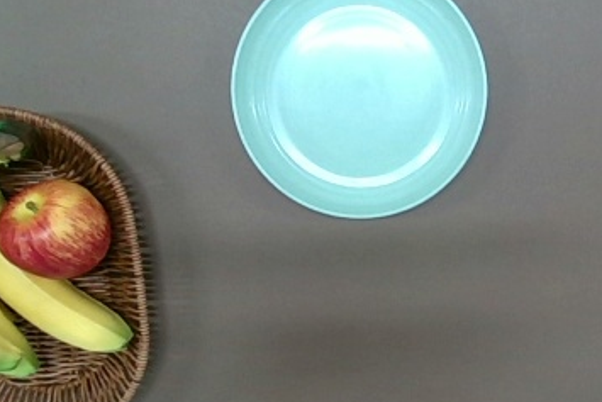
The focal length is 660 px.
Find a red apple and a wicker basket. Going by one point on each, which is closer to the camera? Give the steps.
Red apple: pixel (53, 228), depth ~ 47.0 cm
Wicker basket: pixel (78, 389), depth ~ 55.9 cm
Comparison: 47.0 < 55.9
Closer to the camera: red apple
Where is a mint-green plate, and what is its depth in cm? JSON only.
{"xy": [358, 73], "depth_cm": 52.3}
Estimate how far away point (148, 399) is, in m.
0.57
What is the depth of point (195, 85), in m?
0.53
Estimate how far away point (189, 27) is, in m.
0.52
